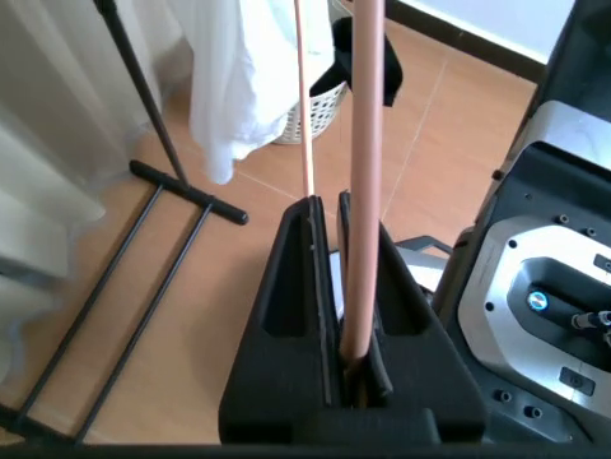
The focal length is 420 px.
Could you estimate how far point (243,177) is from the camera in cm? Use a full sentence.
From the lens, point (243,177) is about 132.9 centimeters away.

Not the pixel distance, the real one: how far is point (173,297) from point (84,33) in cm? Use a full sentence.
Point (173,297) and point (84,33) sit about 70.6 centimeters from each other.

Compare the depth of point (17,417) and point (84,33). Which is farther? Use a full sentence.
Out of point (17,417) and point (84,33), the one further from the camera is point (17,417).

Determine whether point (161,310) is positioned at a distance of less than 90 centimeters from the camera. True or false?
False.

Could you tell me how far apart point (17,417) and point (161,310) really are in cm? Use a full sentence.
Taking depth into account, point (17,417) and point (161,310) are 44.1 centimeters apart.

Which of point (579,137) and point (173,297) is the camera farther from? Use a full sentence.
Depth comparison of point (579,137) and point (173,297): the farther is point (173,297).

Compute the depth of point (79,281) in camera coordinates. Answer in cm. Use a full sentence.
The camera is separated from point (79,281) by 118.8 centimeters.

